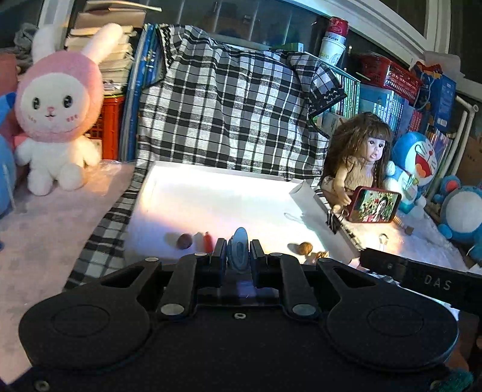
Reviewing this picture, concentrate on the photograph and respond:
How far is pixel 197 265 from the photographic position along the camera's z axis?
0.093 meters

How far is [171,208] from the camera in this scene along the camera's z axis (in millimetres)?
327

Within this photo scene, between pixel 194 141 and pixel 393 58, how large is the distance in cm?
81.5

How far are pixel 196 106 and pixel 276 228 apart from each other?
0.843ft

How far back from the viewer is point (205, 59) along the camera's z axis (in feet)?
1.244

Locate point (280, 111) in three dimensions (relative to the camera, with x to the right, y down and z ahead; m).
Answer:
(0.087, -0.161, 0.447)

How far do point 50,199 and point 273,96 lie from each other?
1.490 ft

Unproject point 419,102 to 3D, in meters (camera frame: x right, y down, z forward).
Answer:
(0.625, -0.301, 0.546)

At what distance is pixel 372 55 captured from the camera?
1.690 ft

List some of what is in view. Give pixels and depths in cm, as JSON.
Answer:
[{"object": "walnut", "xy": [305, 247], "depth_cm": 29.7}, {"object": "pink rabbit plush", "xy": [59, 117], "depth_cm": 24.2}, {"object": "dark round nut", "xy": [185, 240], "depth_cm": 26.1}, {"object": "checked cloth", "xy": [229, 106], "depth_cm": 41.3}, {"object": "white tray", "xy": [211, 199], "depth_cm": 37.4}]

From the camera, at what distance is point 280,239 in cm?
32.3

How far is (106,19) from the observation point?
305 millimetres

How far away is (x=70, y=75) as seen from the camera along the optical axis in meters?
0.225

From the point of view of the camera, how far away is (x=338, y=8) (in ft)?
1.641

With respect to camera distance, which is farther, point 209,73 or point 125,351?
point 209,73

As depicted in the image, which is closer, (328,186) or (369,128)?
(369,128)

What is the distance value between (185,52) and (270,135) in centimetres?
24.4

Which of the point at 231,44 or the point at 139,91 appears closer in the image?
the point at 139,91
